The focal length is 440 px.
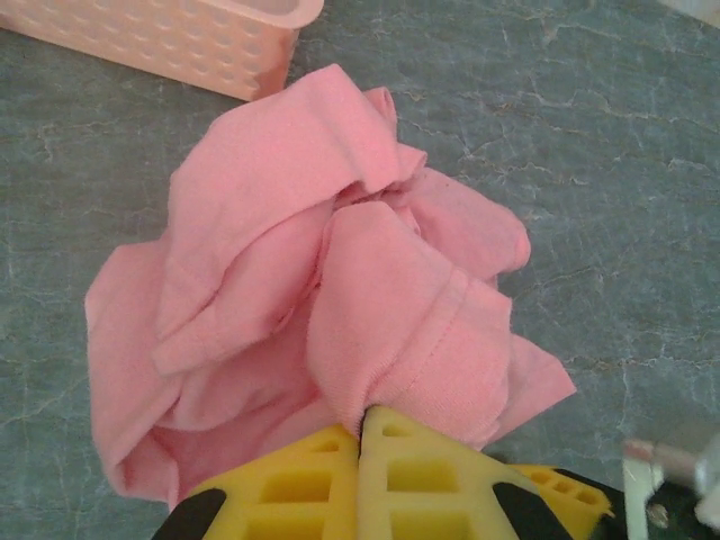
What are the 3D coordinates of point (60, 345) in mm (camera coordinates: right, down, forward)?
(-148, 38, 221)

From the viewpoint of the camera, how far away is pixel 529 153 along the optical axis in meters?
0.312

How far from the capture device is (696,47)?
37.6 centimetres

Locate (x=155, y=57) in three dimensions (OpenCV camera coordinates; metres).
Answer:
(-0.111, -0.119, 0.245)

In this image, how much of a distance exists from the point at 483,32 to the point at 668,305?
0.785 ft

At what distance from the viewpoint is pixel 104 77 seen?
0.843 ft

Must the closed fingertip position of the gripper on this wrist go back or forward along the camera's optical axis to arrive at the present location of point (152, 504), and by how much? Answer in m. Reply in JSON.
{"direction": "forward", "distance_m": 0.120}

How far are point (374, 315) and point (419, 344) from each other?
0.012 m

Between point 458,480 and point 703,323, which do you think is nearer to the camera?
point 458,480

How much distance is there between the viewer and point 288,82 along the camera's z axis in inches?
11.12

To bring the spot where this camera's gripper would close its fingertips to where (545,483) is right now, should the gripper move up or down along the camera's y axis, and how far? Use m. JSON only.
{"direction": "down", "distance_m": 0.075}

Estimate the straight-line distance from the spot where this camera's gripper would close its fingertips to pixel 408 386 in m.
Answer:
0.015

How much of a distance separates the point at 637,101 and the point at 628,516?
0.324 m

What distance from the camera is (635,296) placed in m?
0.304

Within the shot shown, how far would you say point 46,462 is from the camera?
0.208 metres

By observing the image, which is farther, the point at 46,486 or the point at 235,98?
the point at 235,98

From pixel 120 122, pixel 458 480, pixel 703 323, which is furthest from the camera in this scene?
pixel 703 323

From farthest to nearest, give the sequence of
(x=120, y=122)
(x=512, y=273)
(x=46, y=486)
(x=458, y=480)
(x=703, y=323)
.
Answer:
(x=703, y=323)
(x=512, y=273)
(x=120, y=122)
(x=46, y=486)
(x=458, y=480)

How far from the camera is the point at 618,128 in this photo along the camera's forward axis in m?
0.336

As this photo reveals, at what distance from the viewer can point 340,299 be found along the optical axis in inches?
4.22

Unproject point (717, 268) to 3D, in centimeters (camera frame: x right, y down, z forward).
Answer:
(27.0, -0.2, 32.6)

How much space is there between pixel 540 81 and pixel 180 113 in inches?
10.13

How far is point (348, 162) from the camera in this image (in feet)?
0.424

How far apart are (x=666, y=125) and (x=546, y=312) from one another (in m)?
0.199

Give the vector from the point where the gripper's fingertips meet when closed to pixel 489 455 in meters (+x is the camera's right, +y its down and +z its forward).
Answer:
(0.078, 0.072, 0.162)

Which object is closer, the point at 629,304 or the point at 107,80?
the point at 107,80

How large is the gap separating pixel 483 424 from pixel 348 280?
46 millimetres
